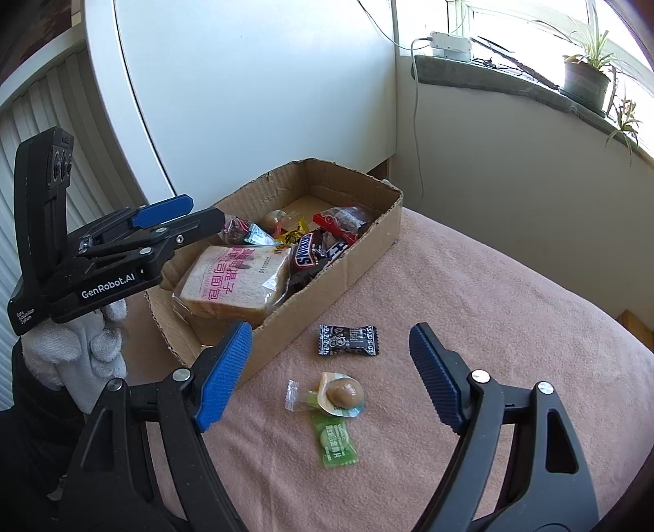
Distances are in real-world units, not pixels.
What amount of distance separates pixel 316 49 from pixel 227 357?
0.490 metres

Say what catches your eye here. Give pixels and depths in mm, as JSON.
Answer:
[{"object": "brown round sweet", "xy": [341, 393], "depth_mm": 163}, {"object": "pink cloth", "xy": [470, 295], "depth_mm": 226}, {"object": "cardboard box", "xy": [327, 295], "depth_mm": 216}, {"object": "bagged bread slice", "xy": [233, 282], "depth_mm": 206}, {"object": "black wrapped candy", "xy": [348, 341], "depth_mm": 203}, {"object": "green wrapped candy", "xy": [334, 440], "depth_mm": 150}]

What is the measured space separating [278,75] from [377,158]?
1.318 feet

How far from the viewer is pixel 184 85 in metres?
0.228

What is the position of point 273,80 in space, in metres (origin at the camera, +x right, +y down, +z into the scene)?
(-0.087, -0.283, 0.324)

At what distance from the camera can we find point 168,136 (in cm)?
25.1

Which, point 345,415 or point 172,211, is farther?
point 172,211

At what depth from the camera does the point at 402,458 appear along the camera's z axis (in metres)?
0.138

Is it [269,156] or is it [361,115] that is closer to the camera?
[269,156]

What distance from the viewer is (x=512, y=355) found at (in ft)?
0.573

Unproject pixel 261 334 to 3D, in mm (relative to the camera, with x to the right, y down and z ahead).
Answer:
(-46, 53, 165)

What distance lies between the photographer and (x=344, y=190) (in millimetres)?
316

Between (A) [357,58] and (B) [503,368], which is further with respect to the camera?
(A) [357,58]

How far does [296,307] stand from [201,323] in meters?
0.111

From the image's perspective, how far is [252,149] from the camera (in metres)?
0.366

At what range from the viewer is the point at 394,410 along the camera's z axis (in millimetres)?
166

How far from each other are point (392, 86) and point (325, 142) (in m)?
0.298

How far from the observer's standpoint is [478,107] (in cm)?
44.8
